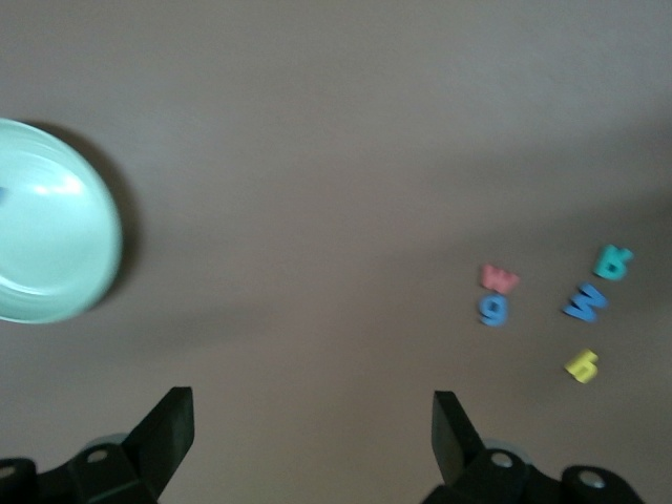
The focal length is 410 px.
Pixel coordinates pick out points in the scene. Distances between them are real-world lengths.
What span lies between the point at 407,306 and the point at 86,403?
15.12 inches

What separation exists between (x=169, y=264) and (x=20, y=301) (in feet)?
0.524

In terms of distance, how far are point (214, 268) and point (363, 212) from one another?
0.166m

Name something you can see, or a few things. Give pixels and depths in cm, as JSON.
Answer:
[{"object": "green plate", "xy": [53, 235], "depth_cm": 41.0}]

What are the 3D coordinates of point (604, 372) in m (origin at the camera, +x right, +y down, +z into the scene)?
(0.309, 0.135, 0.470)

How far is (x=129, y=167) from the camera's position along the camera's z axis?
40.0 centimetres

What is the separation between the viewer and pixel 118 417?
0.469 m

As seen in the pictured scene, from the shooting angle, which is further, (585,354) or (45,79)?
(585,354)

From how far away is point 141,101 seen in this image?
1.266 ft

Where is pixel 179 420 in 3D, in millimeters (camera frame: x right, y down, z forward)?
(-54, 55, 137)

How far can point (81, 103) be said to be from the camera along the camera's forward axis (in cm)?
38.5

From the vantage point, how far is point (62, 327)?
1.444 feet

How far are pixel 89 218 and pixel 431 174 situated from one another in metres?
0.345

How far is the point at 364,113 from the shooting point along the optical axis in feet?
1.293

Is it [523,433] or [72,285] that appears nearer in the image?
[72,285]

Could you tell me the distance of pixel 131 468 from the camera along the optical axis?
0.098 metres

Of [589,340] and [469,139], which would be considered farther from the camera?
[589,340]

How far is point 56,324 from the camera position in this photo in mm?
439
